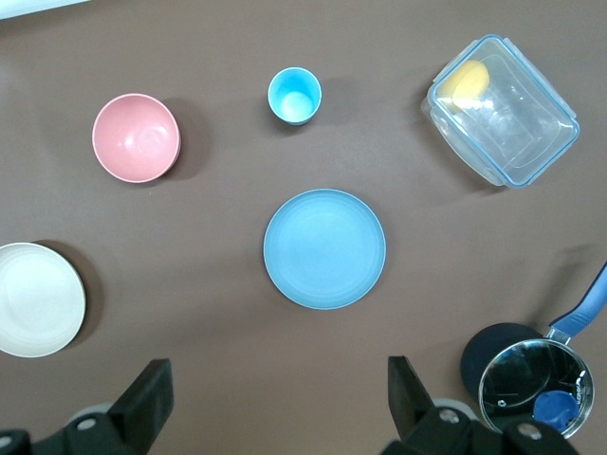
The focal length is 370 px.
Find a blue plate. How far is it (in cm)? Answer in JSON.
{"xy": [325, 241], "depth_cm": 61.3}
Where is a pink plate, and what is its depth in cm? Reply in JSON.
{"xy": [136, 130], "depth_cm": 57.9}
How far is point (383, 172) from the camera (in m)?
0.60
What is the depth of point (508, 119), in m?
0.53
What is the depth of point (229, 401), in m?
0.64
